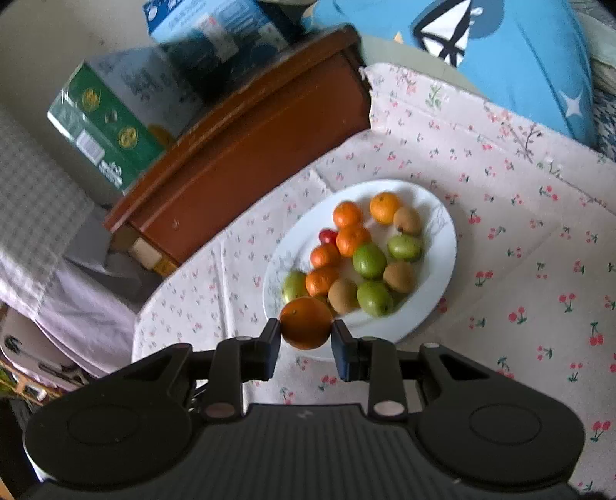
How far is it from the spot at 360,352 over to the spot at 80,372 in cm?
95.8

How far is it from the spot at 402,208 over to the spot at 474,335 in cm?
12.8

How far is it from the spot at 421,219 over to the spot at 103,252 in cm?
66.0

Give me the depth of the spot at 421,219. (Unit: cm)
25.2

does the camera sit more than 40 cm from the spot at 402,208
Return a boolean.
False

